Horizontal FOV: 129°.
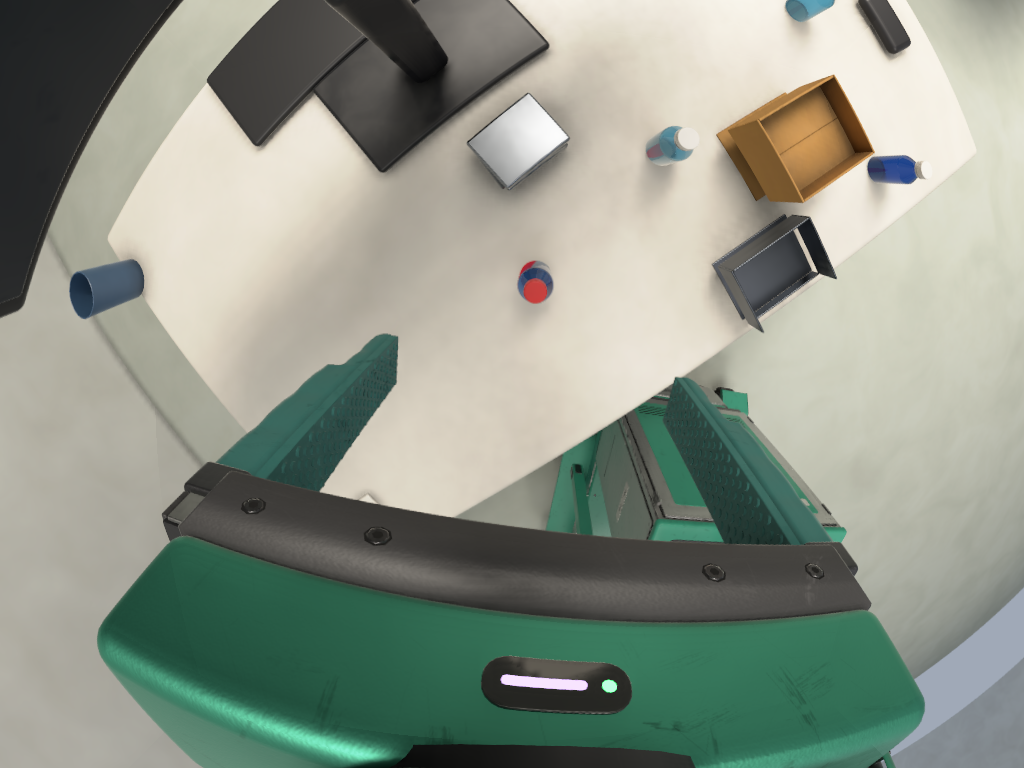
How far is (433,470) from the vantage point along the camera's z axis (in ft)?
2.186

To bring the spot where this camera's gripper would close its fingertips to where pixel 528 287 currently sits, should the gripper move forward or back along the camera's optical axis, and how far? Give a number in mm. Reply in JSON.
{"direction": "forward", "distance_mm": 239}

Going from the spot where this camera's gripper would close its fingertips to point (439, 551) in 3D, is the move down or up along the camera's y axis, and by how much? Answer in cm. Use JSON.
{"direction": "down", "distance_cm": 2.9}

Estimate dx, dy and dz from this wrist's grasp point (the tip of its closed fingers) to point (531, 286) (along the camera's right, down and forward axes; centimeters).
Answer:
(0.9, -9.5, 23.8)

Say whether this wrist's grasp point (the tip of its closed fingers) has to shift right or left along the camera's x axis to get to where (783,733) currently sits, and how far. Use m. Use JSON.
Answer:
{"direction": "right", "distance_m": 0.025}

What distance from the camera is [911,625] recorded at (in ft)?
6.260

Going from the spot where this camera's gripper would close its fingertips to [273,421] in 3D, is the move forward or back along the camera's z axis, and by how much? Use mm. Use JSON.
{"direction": "back", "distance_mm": 91}

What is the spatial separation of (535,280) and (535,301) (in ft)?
0.070

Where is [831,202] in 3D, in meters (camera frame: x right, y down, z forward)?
(0.436, -0.248, 0.479)

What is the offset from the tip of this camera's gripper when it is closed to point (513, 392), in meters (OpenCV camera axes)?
(-0.009, 0.013, 0.403)

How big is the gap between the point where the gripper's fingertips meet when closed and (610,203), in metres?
0.387

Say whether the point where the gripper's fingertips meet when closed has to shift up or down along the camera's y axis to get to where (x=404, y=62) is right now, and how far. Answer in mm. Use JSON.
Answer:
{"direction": "up", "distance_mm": 323}

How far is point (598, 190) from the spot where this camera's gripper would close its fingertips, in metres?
0.387

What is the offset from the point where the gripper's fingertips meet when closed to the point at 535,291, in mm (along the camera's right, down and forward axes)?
(13, -91, 240)

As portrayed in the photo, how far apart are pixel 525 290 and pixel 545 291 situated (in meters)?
0.020

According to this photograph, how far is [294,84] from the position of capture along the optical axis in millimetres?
449

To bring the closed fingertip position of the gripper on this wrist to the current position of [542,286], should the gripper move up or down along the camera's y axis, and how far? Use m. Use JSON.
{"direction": "up", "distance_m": 0.095}

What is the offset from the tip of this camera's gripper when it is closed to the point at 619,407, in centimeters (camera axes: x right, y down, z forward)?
(13.7, 3.4, 40.2)

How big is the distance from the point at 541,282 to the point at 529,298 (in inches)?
0.80

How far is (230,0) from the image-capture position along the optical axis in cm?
93.4
